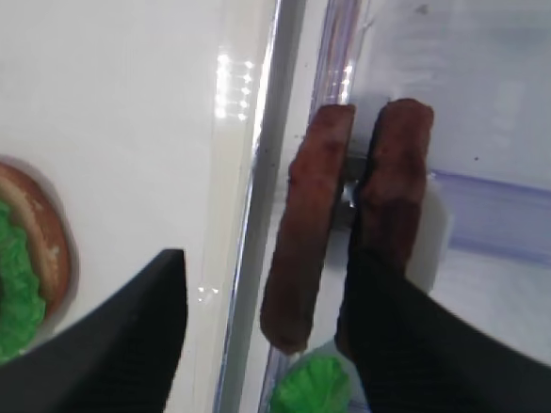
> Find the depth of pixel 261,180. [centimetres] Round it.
Roughly 22 cm.
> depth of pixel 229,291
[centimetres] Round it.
Depth: 23 cm.
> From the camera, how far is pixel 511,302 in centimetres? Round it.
Around 22 cm.
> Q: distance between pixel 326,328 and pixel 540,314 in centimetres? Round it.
About 10 cm apart.
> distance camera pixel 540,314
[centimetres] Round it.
Pixel 540,314 sits about 22 cm away.
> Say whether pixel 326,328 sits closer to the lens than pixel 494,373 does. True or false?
false
